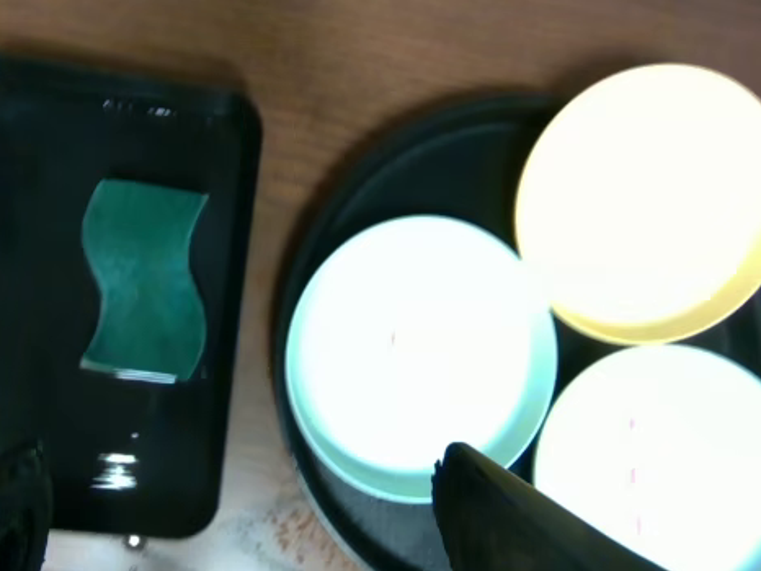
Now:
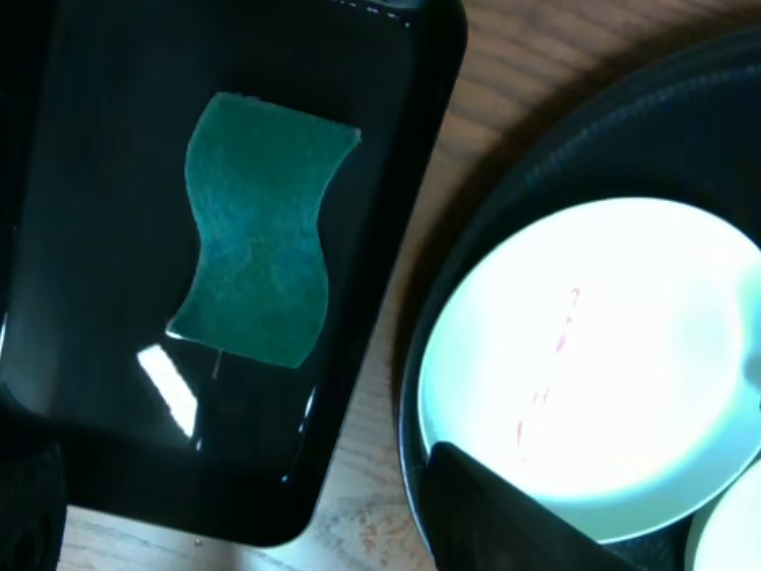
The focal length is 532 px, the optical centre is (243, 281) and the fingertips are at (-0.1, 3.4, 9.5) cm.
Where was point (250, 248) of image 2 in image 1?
[138, 289]
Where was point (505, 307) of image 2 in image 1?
[342, 310]
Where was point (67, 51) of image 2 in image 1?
out of view
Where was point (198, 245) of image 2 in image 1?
[100, 294]
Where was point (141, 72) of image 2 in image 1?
[45, 174]
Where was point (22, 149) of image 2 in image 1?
out of view
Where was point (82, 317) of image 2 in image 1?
[11, 366]
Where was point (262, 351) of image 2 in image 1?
[157, 367]
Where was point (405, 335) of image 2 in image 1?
[273, 346]
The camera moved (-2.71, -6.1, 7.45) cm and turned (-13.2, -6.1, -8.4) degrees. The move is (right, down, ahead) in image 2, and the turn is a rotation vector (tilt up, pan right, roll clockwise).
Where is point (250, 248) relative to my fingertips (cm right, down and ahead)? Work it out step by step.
In image 1: (138, 289)
Lens distortion: small
Without the rotation = (138, 289) rotated by (13.2, 6.1, 8.4) degrees = (203, 154)
Parallax in y = 154 − 248 = -94 px
Pixels from centre = 154 − 281 = -127 px
Depth = (focal length × move down − pixels from centre × move ahead) / parallax = (532 × (-6.1) − (-127) × 7.45) / (-94) = (-3245.2 − (-946.15)) / (-94) = -2299.05 / (-94) = 24.5 cm
Right of the camera = (x − centre x) × depth / focal length = (250 − 243) × 24.5 / 532 = 0.3 cm
Down from the camera = (y − centre y) × depth / focal length = (248 − 281) × 24.5 / 532 = -1.5 cm
From the fingertips = (right, down, depth) − fingertips = (0.3, -1.5, 24.5) − (-0.1, 3.4, 9.5) = (0.4, -4.9, 15.0) cm
Between the fingers? no
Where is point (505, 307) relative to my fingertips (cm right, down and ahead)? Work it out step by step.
In image 1: (342, 310)
Lens distortion: small
Without the rotation = (342, 310) rotated by (13.2, 6.1, 8.4) degrees = (407, 205)
Parallax in y = 205 − 307 = -102 px
Pixels from centre = 205 − 281 = -76 px
Depth = (focal length × move down − pixels from centre × move ahead) / parallax = (532 × (-6.1) − (-76) × 7.45) / (-102) = (-3245.2 − (-566.2)) / (-102) = -2679 / (-102) = 26.3 cm
Right of the camera = (x − centre x) × depth / focal length = (505 − 243) × 26.3 / 532 = 13.0 cm
Down from the camera = (y − centre y) × depth / focal length = (307 − 281) × 26.3 / 532 = 1.3 cm
From the fingertips = (right, down, depth) − fingertips = (13.0, 1.3, 26.3) − (-0.1, 3.4, 9.5) = (13.1, -2.1, 16.8) cm
Between the fingers? no
